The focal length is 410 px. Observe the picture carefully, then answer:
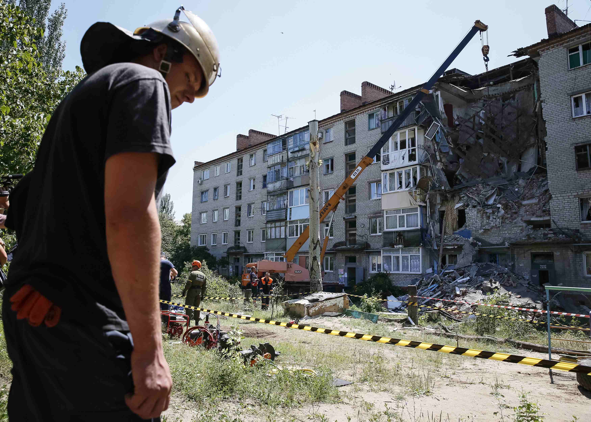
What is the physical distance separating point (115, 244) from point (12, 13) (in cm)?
860

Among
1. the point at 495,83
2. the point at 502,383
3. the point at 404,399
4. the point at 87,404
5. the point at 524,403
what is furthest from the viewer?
the point at 495,83

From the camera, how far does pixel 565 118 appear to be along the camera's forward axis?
73.5ft

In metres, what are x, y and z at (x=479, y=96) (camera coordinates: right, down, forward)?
(12.52, -7.80, 27.61)

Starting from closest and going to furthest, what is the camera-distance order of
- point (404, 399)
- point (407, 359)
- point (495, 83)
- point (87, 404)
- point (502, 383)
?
point (87, 404) → point (404, 399) → point (502, 383) → point (407, 359) → point (495, 83)

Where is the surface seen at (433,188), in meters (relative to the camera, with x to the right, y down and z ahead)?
(9.35, -1.50, 27.42)

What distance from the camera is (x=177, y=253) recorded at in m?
48.1

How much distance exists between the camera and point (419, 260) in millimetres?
27281

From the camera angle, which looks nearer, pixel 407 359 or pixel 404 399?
pixel 404 399

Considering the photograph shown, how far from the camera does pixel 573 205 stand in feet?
70.2

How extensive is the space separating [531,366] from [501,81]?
2390 centimetres

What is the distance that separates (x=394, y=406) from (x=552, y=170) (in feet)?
72.1

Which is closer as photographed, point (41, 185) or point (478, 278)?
point (41, 185)

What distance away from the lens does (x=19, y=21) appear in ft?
24.5

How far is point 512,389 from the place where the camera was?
657cm

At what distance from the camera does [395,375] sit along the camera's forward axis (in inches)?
279

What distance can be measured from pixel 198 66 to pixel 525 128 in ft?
91.1

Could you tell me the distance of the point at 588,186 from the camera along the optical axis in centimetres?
2108

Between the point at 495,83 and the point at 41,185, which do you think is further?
the point at 495,83

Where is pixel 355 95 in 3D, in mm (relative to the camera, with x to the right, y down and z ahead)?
(5414, -10344, 36344)

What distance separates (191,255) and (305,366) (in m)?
41.5

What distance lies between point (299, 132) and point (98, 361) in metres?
38.0

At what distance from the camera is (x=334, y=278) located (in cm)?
3300
